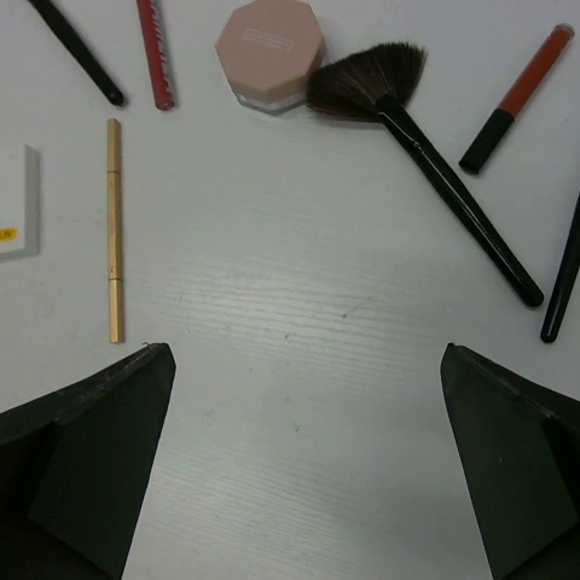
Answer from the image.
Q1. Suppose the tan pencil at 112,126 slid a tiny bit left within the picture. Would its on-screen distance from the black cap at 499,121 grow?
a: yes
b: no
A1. a

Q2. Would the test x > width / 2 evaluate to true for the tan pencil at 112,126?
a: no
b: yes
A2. a

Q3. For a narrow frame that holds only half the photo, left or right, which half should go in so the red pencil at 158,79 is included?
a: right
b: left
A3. b

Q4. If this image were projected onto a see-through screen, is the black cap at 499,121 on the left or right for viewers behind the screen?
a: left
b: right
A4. a

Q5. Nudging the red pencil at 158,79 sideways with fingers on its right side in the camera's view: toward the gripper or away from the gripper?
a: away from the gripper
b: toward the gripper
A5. a

